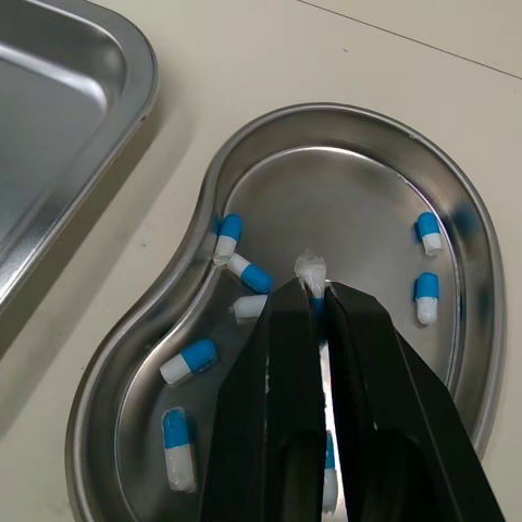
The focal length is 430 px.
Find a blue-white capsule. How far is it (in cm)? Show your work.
Location: (175, 426)
Opposite edges: (173, 409), (183, 491)
Apparent size = sqrt((183 - 173)^2 + (491 - 409)^2) = 83 px
Actual size: about 2.5 cm
Distance = focal length * actual size / apparent size = 430 * 2.5 / 83 = 13.0 cm
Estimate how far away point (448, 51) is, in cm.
24.0
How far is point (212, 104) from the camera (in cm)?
20.4
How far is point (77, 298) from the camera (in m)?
0.158
